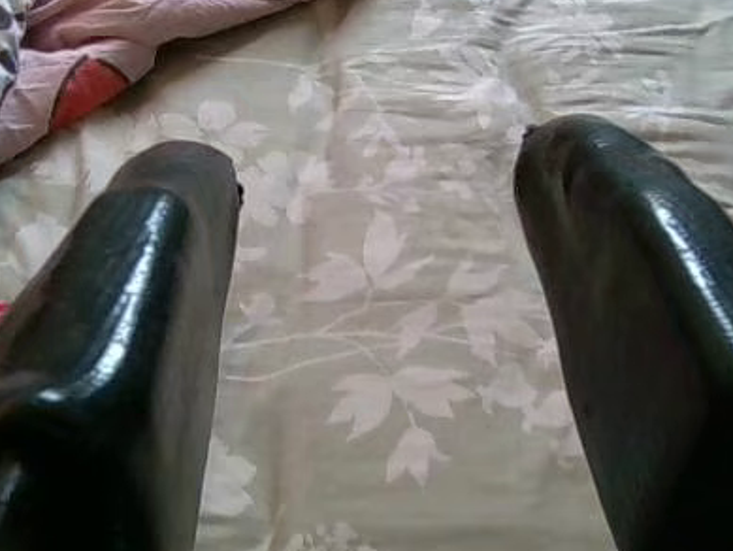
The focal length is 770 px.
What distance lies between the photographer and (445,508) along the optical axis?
1.228 ft

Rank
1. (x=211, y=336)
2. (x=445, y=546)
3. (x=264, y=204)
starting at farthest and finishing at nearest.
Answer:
(x=264, y=204) > (x=445, y=546) > (x=211, y=336)

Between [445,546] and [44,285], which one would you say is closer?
[44,285]

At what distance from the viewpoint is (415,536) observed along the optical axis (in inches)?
14.45

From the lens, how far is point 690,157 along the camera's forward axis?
50.7cm

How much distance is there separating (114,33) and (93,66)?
0.102 ft

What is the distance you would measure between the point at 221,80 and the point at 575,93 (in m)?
0.262

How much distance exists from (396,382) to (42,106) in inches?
12.03

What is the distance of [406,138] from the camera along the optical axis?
0.524m

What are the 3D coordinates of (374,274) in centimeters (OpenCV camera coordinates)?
(0.4, 0.0, 45.6)

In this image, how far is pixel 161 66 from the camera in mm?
569

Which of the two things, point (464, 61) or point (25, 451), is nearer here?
point (25, 451)

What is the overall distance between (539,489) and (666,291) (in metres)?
0.338

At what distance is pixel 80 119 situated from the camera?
21.02 inches

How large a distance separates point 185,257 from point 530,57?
0.550m

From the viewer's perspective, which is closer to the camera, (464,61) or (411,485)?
(411,485)

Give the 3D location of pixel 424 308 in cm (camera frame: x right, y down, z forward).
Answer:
(3.4, 1.9, 44.2)

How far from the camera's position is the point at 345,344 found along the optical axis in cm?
42.9

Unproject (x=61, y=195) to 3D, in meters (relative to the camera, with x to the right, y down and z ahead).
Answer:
(-0.200, -0.052, 0.496)

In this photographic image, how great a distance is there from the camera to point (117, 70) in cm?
53.8

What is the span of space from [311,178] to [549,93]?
190 mm

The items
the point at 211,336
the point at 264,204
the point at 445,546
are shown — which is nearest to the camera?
the point at 211,336

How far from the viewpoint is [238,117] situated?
0.537m
